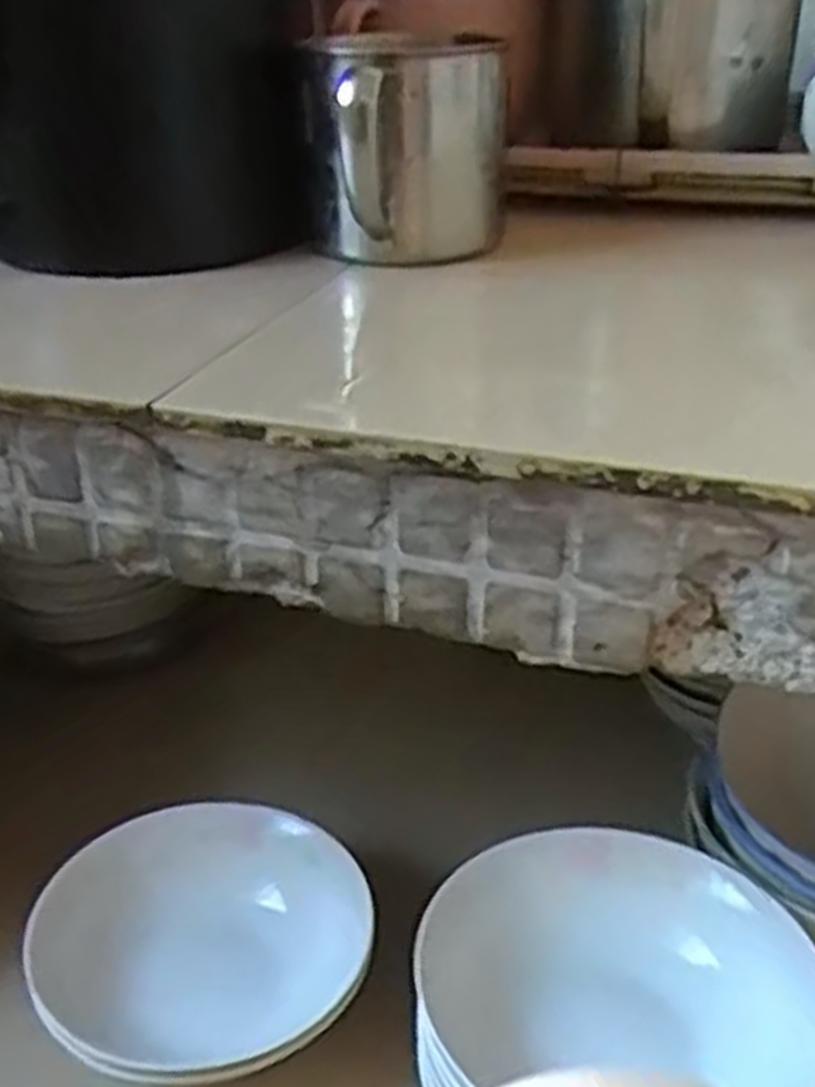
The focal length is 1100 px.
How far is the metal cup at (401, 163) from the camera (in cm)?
45.2
